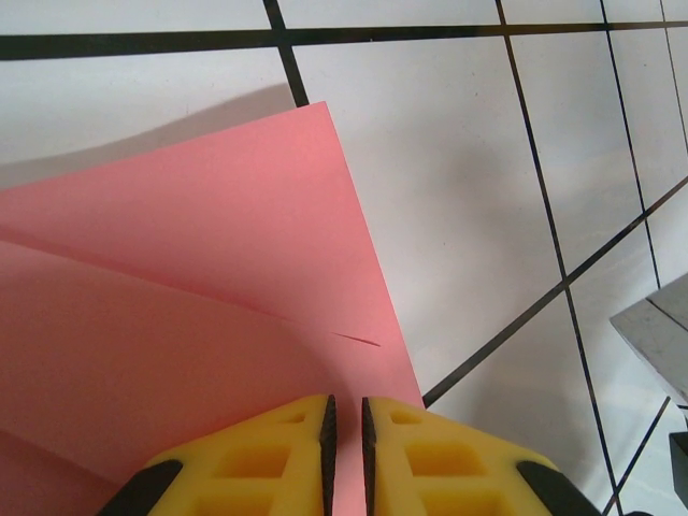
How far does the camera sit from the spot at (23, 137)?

It's roughly 6.8 cm from the lens.

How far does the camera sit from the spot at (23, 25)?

It's roughly 6.9 cm from the lens.

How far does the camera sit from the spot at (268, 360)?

It's roughly 8.5 cm from the lens.

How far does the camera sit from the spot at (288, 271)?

It's roughly 9.0 cm from the lens.

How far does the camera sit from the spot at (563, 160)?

It's roughly 17.7 cm from the lens.

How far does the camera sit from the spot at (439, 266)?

It's roughly 12.5 cm from the lens.

